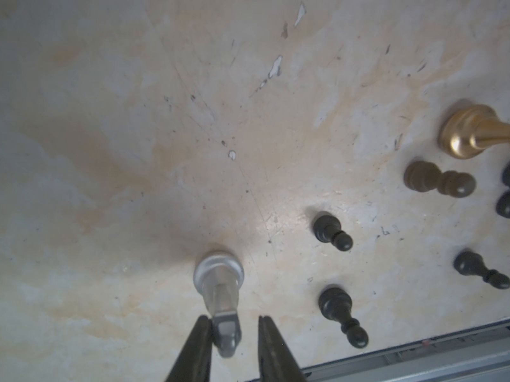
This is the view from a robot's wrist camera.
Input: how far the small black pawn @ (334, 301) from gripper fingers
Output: 7.9 centimeters
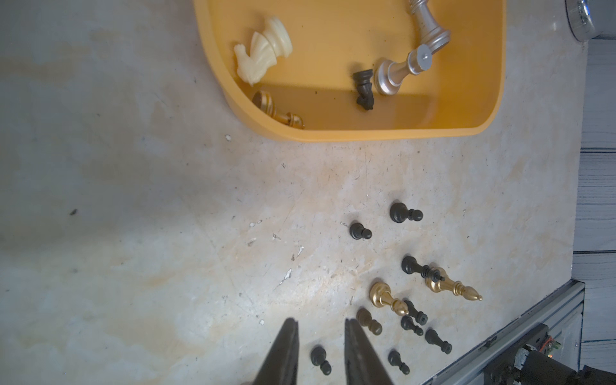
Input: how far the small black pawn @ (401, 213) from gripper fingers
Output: 16.3 centimeters
